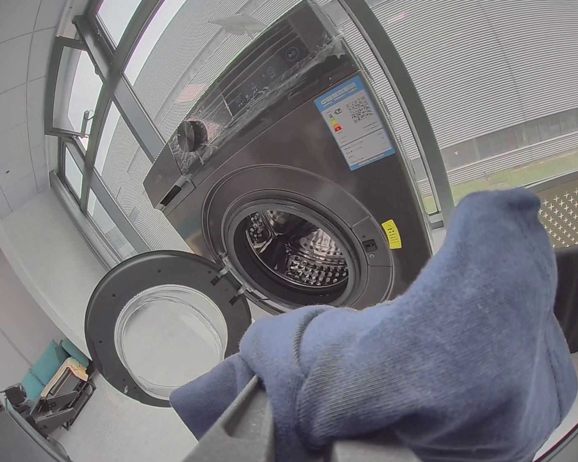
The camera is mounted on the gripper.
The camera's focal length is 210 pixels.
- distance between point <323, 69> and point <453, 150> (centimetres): 93.9
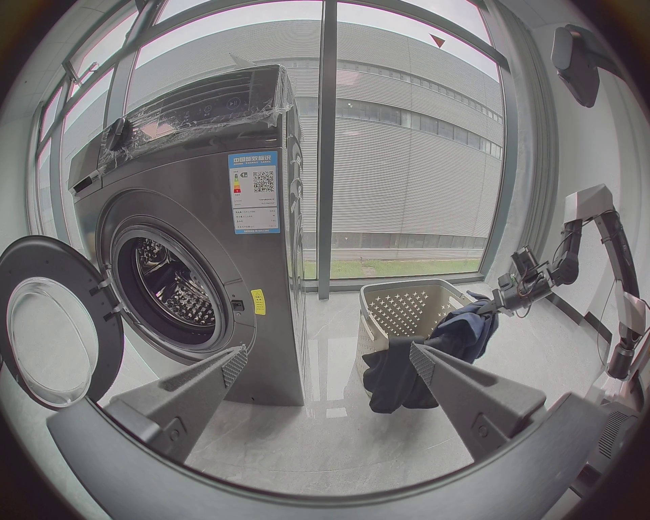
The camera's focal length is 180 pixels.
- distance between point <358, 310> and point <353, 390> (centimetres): 48.0
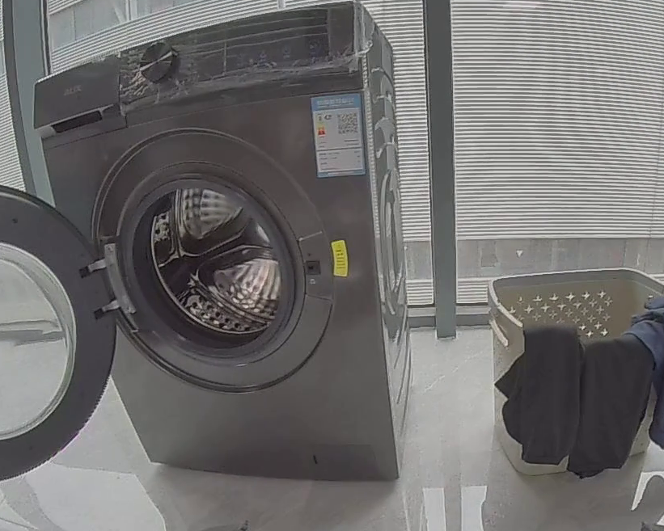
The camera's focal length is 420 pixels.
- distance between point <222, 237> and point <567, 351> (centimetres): 78.6
